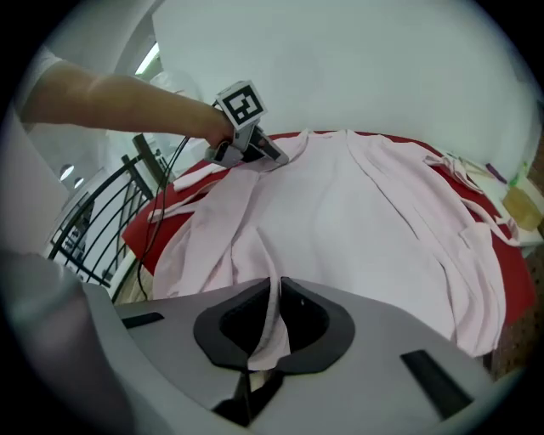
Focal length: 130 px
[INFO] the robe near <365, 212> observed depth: 170 millimeters
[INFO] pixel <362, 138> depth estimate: 390 millimeters
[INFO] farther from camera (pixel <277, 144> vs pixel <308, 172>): Pixel <277, 144>
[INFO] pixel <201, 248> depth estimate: 160 millimeters
